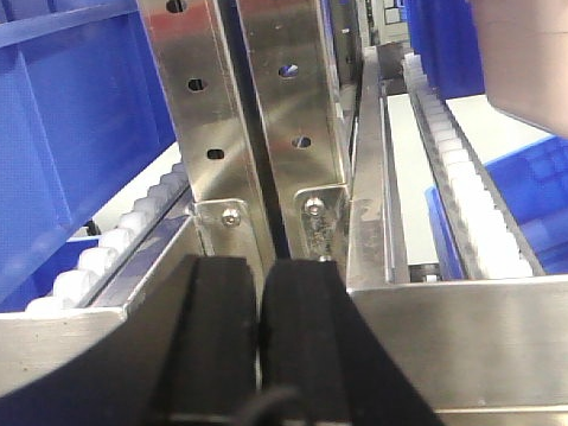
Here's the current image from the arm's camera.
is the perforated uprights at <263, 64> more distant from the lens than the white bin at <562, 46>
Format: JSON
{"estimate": false}

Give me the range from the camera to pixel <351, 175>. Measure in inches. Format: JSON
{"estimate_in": 16.8}

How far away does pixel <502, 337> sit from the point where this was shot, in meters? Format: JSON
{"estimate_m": 0.280}

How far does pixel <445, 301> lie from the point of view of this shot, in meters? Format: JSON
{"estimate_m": 0.277}

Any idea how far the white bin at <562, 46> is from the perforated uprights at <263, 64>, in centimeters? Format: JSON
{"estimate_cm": 24.3}

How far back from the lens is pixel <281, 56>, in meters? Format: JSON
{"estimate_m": 0.352}

